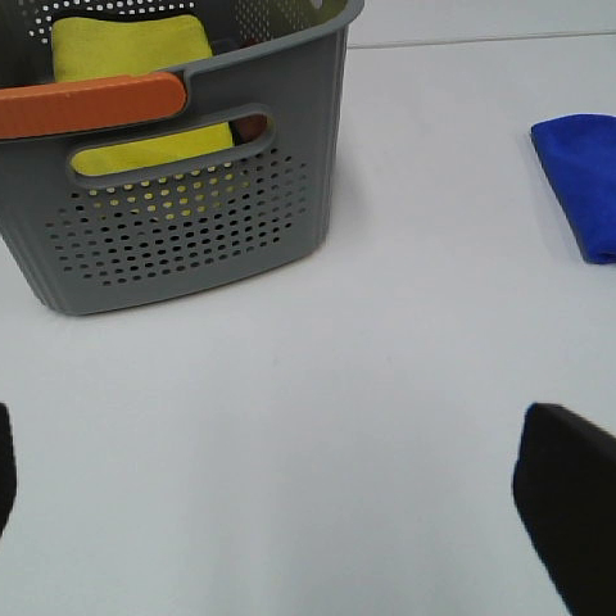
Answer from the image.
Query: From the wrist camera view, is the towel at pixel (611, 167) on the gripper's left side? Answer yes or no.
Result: no
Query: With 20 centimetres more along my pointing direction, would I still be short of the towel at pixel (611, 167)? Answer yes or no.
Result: yes
